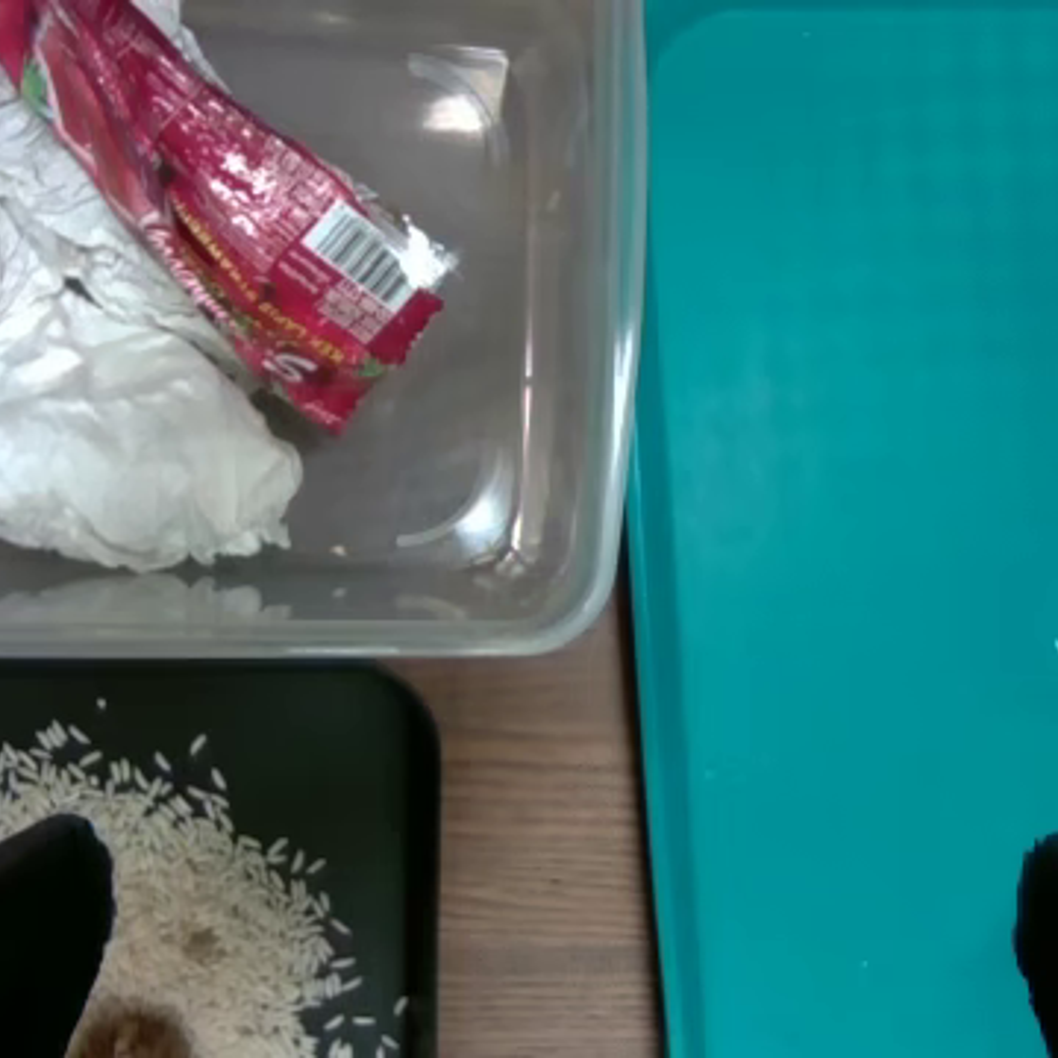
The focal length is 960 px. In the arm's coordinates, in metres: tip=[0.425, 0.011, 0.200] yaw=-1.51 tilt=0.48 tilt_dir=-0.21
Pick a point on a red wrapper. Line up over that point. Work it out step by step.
Red wrapper: pixel (213, 204)
Spot straight below the gripper: (475, 647)
Error right in the image ≈ -0.070 m
Error up in the image ≈ 0.118 m
Image right, in the arm's axes = (cos(yaw), sin(yaw)) = (cos(-1.51), sin(-1.51)) = (0.061, -0.998)
Image up, in the arm's axes = (-sin(yaw), cos(yaw)) = (0.998, 0.061)
Move = error right × image right + error up × image up = -0.070 × (0.061, -0.998) + 0.118 × (0.998, 0.061) = (0.113, 0.077) m
Target = tip + move = (0.425, 0.011) + (0.113, 0.077) = (0.538, 0.088) m
Distance to move = √(0.113² + 0.077²) = 0.137 m
Lined up before the move (within 0.02 m)? 0.137 ≥ 0.02, so no
